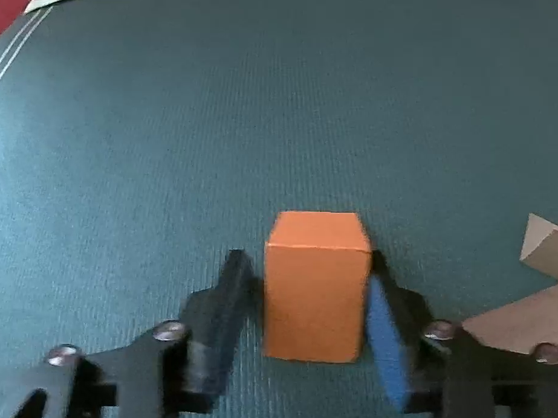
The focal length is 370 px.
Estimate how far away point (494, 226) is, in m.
0.142
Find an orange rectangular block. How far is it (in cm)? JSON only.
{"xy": [318, 255], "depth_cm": 10.3}
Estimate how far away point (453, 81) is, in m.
0.209
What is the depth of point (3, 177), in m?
0.152
